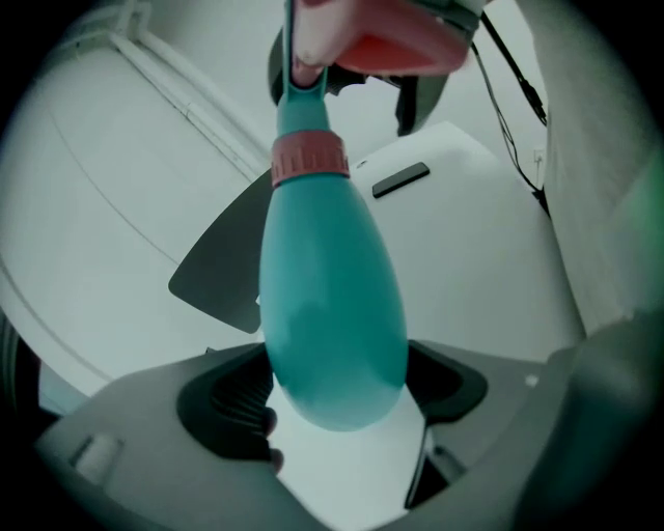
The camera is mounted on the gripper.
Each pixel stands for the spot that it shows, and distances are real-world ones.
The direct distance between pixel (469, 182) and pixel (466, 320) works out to 269 millimeters.
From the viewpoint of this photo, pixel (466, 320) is 134 millimeters away.
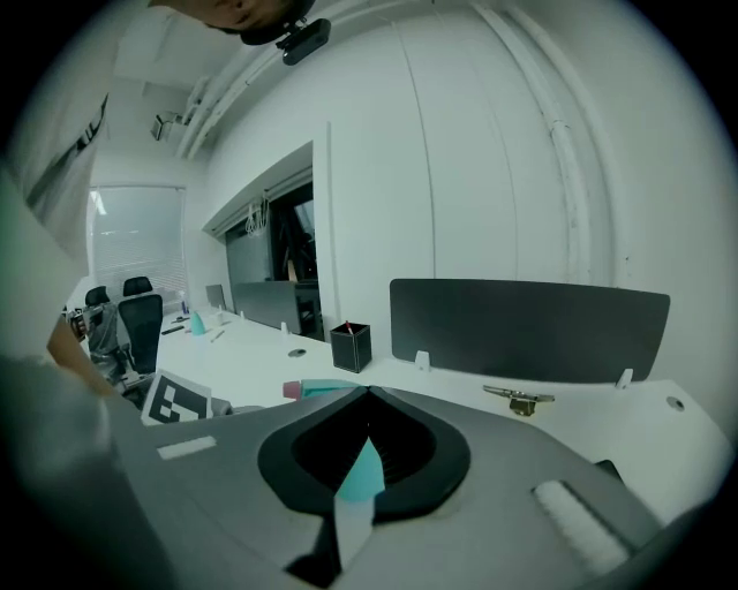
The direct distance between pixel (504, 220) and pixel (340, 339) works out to 664 millimeters.
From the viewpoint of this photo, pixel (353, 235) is 752 millimeters away.
